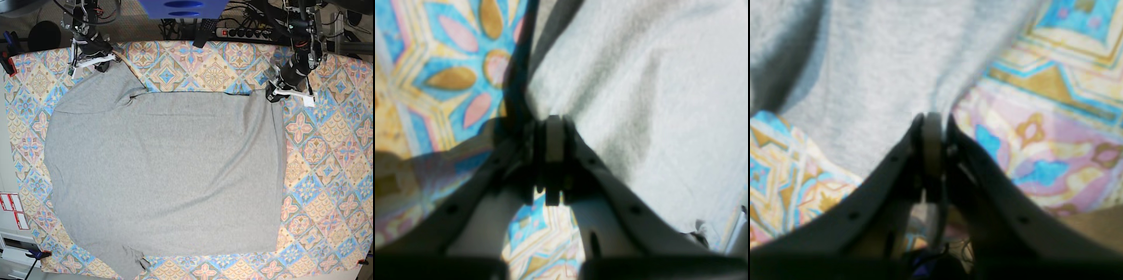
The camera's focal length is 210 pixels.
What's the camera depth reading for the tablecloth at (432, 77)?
Depth: 3.3 inches.
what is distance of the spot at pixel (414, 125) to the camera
It's 3.3 inches away.
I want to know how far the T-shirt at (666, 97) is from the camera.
Approximately 7.8 inches.
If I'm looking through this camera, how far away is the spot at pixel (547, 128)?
The camera is 4.1 inches from the spot at pixel (547, 128).
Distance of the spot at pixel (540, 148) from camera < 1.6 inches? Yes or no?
no
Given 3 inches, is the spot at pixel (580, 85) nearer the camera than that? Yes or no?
no
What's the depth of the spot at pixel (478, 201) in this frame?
The spot at pixel (478, 201) sits about 2.6 inches away.
